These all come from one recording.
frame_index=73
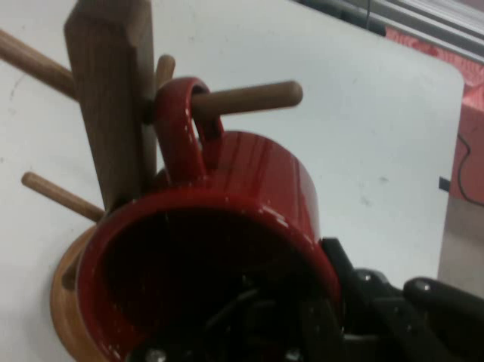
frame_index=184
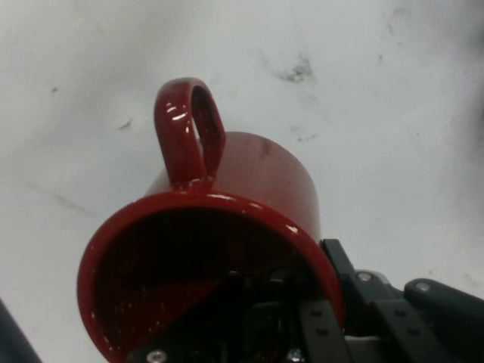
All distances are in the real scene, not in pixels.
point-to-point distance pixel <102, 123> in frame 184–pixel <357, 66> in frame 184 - 16.3 cm.
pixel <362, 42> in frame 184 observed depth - 25.9 cm.
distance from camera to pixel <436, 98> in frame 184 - 25.4 cm.
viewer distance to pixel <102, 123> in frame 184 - 30.0 cm.
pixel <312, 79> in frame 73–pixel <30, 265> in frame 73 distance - 39.5 cm.
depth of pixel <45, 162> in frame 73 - 46.5 cm.
